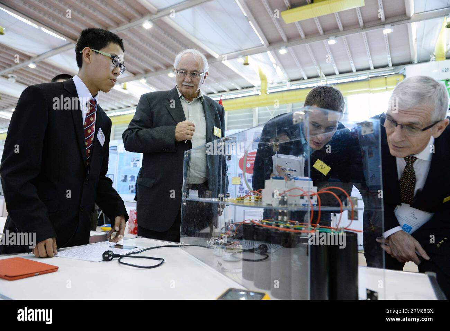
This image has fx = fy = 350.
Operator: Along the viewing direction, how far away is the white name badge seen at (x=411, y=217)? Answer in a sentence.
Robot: The camera is 919mm from the white name badge seen at (x=411, y=217).
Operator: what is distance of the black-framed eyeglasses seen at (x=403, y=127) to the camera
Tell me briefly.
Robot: Estimated at 845mm.
